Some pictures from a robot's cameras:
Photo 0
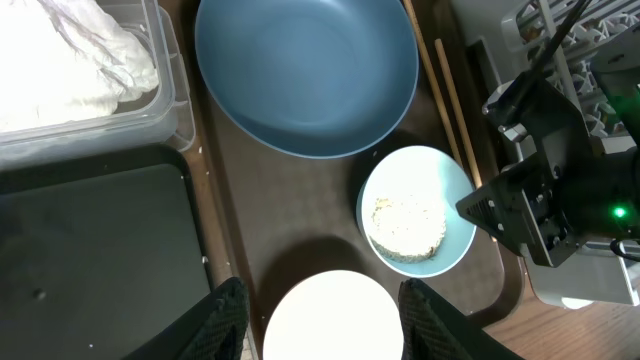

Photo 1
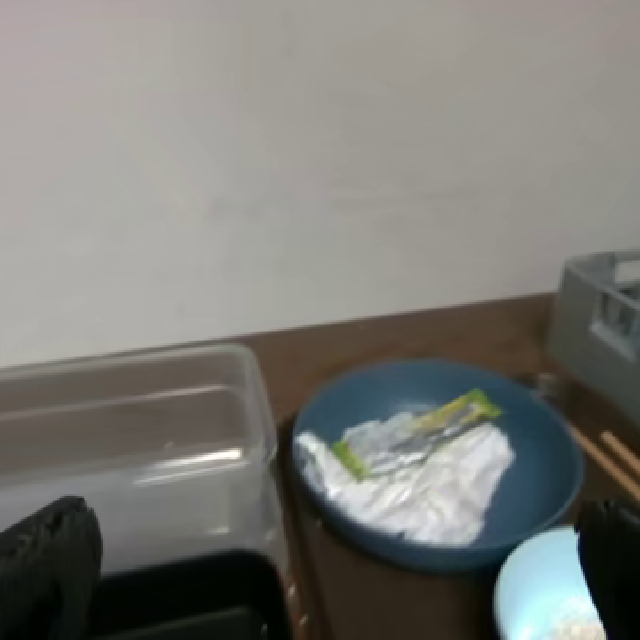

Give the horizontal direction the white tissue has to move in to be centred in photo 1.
left
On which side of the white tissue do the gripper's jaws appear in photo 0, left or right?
right
